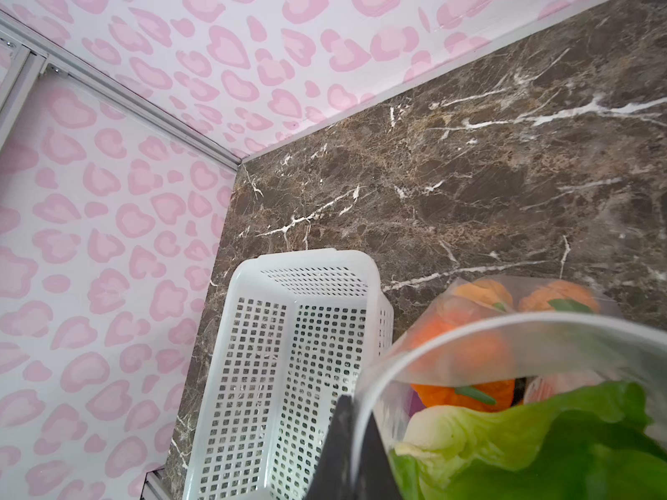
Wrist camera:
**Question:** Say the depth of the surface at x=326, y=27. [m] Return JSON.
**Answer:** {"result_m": 0.426}

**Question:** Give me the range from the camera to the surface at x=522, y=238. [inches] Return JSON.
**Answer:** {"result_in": 11.1}

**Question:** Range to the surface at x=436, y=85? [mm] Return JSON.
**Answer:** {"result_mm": 413}

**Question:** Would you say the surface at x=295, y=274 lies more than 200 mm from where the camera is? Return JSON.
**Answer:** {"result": true}

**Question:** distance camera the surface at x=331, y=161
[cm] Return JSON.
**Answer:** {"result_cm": 52.6}

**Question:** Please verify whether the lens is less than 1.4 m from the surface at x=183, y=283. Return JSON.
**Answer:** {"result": true}

